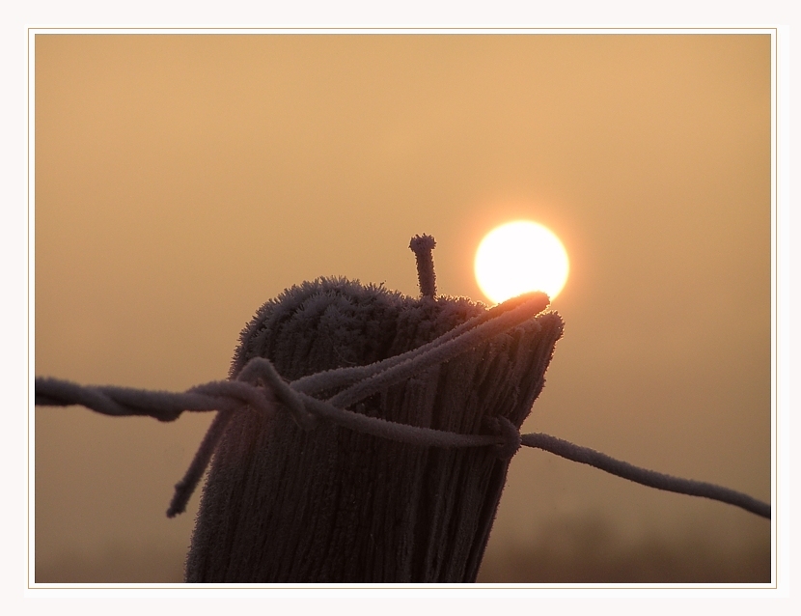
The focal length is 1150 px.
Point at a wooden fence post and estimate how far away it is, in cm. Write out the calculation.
Position in the image: (354, 471)
Edges: (189, 581), (557, 315)
Size in the image = √((557 − 189)² + (581 − 315)²) = 454 px
True size ≈ 14.5 cm
Depth = focal length × true size ÷ size in the image = 1150 × 14.5 ÷ 454 = 36.7 cm
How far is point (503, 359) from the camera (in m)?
0.360
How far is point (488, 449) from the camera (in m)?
0.374
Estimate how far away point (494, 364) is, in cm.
36.2
